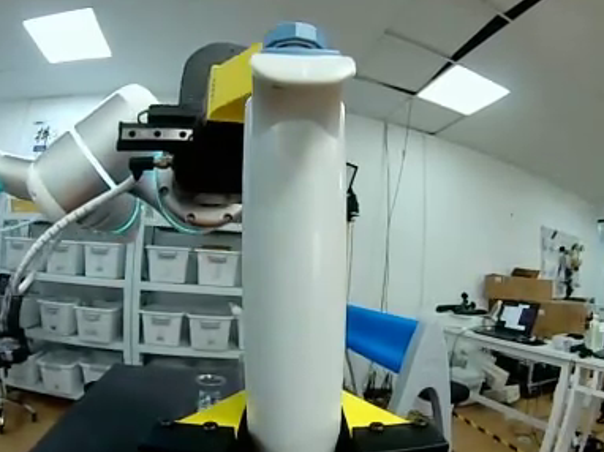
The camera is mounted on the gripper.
- Say the depth of the spot at pixel (373, 90). Roughly is fine. Spell it out.
- two hundred sixty-six centimetres
- Say the depth of the spot at pixel (60, 350). Roughly is fine. Spell it out.
- one hundred ninety-four centimetres
- In three-dimensional space, how far apart are the spot at pixel (60, 350) and the spot at pixel (373, 90)? Roughly is fine. Spell it out.
- three hundred thirty centimetres
- How distant is the spot at pixel (18, 247) from the spot at pixel (405, 150)? Roughly is fine. Spell it out.
- three hundred forty-six centimetres
- Looking at this photo, would you say the spot at pixel (405, 150) is nearer to the camera than the spot at pixel (473, 113)? (Y/N)
- N
